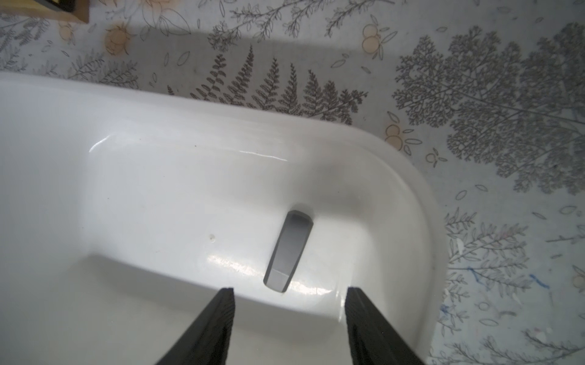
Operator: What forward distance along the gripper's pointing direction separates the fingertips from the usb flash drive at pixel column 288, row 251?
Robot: 0.046 m
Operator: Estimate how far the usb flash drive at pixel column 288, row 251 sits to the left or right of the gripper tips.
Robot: left 0.002 m
